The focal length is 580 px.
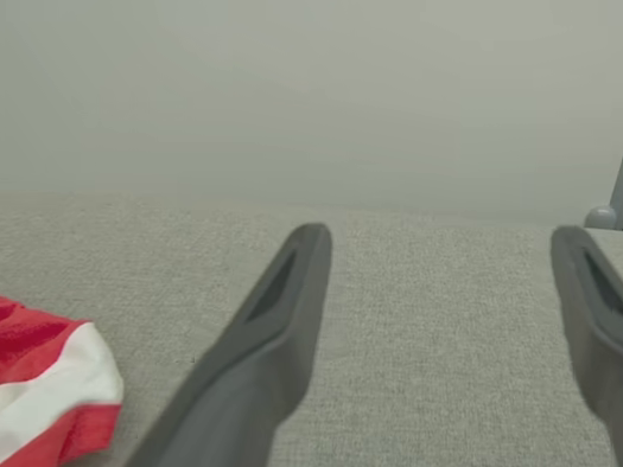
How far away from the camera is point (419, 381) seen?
276mm

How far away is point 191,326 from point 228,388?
0.819 ft

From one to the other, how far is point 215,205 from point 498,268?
0.714ft

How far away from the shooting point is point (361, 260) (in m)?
0.374

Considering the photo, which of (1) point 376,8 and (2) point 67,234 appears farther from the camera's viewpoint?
(1) point 376,8

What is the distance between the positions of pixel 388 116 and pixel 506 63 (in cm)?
15.1

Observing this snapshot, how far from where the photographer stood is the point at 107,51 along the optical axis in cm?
71.4

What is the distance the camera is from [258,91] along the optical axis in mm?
700

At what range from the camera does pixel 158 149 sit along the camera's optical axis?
2.519ft

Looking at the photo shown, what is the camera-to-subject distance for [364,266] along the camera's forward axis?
0.368 metres

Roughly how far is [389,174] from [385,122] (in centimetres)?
6.9

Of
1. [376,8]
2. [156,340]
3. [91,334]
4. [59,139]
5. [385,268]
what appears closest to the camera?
[91,334]

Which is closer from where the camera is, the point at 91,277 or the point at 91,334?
the point at 91,334

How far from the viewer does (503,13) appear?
1.933 ft

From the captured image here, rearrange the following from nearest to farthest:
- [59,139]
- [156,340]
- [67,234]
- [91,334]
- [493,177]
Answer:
[91,334] → [156,340] → [67,234] → [493,177] → [59,139]

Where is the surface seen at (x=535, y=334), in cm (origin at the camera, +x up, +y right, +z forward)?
(-5.6, 12.0, 29.9)

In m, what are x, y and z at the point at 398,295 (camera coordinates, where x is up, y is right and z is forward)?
(-0.036, 0.049, 0.335)

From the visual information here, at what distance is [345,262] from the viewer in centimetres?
37.1

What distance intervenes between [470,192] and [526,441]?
19.76 inches

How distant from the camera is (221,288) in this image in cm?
34.9

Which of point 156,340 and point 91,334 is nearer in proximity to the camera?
point 91,334

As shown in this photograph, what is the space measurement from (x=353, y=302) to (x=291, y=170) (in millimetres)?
431

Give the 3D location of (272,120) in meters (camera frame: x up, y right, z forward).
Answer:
(0.135, -0.045, 0.715)
